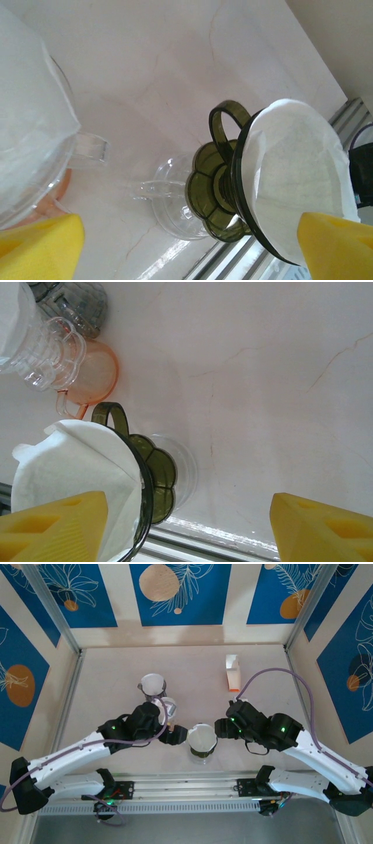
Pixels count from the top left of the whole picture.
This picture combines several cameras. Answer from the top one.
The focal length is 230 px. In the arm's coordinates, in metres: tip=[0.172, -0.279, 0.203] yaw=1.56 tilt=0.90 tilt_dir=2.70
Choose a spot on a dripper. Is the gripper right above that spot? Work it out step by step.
Dripper: pixel (221, 195)
Going straight down, the gripper lands at: (112, 223)
Offset right in the image ≈ 0.078 m
Offset up in the image ≈ 0.023 m
Image right, in the arm's axes = (cos(yaw), sin(yaw)) = (cos(1.56), sin(1.56)) = (0.011, 1.000)
Image up, in the arm's axes = (-sin(yaw), cos(yaw)) = (-1.000, 0.011)
Move = offset right · image right + offset up · image up = 0.078 · (0.011, 1.000) + 0.023 · (-1.000, 0.011) = (-0.022, 0.078) m
Target = tip + move = (0.172, -0.279) + (-0.022, 0.078) = (0.150, -0.201) m
Distance to move = √((-0.022)² + 0.078²) = 0.081 m
Lined up (within 0.02 m)? 0.081 ≥ 0.02, so no
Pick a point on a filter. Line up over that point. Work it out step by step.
Filter: pixel (294, 175)
Going straight down, the gripper lands at: (112, 223)
Offset right in the image ≈ 0.116 m
Offset up in the image ≈ 0.035 m
Image right, in the arm's axes = (cos(yaw), sin(yaw)) = (cos(1.56), sin(1.56)) = (0.011, 1.000)
Image up, in the arm's axes = (-sin(yaw), cos(yaw)) = (-1.000, 0.011)
Move = offset right · image right + offset up · image up = 0.116 · (0.011, 1.000) + 0.035 · (-1.000, 0.011) = (-0.034, 0.116) m
Target = tip + move = (0.172, -0.279) + (-0.034, 0.116) = (0.138, -0.163) m
Distance to move = √((-0.034)² + 0.116²) = 0.121 m
Lined up to begin with (within 0.02 m)? 0.121 ≥ 0.02, so no
